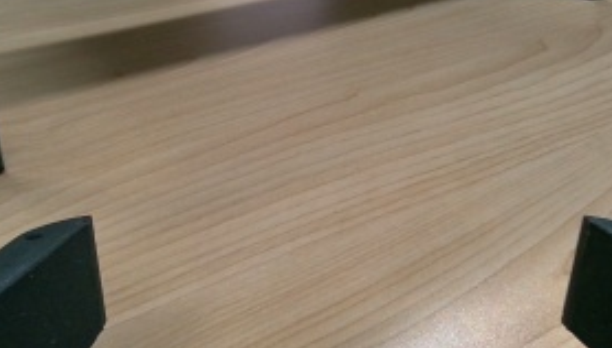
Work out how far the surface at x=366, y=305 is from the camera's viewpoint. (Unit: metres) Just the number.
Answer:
0.169
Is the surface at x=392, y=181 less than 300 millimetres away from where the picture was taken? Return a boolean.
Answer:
True
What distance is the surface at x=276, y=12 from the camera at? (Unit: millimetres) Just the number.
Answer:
453
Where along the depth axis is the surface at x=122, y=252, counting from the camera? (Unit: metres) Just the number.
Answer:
0.193
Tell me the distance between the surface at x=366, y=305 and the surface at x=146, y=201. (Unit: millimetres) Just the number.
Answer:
114
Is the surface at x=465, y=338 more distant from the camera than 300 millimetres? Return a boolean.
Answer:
False
